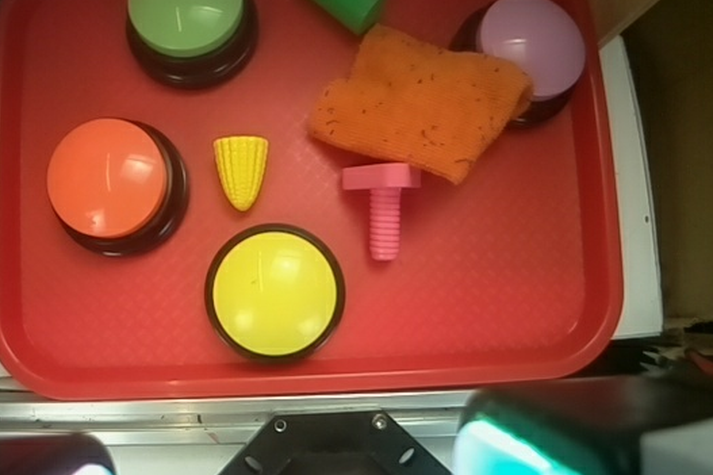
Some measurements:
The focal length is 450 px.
The direct distance between the red plastic tray at (518, 320) and the orange domed button at (112, 182) works out to 26.9 cm.
By my estimate, the red plastic tray at (518, 320) is 29.2 cm from the camera.
The width of the pale yellow domed button at (276, 291) is 8.2 cm.
